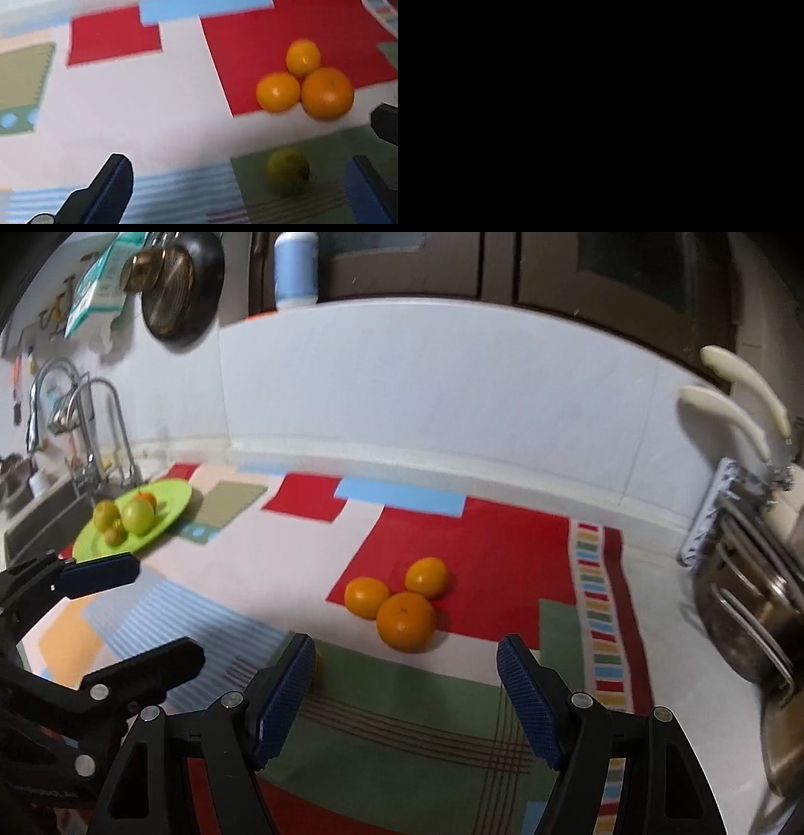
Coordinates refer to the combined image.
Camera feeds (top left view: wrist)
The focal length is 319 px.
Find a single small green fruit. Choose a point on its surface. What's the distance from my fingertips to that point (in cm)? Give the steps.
Where the fingertips would meet: pixel (237, 157), depth ≈ 13.1 cm
Single small green fruit: pixel (288, 171), depth ≈ 18.9 cm
Forward = object depth - fingertip depth = 18.9 - 13.1 = 5.8 cm
Right of the fingertips ≈ 3.1 cm
Down from the fingertips ≈ 2.5 cm
Total distance = √(forward² + right² + down²) = √(5.8² + 3.1² + 2.5²) = 7.0 cm
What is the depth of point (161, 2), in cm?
36.9
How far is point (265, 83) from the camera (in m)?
0.247
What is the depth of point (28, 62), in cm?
30.0
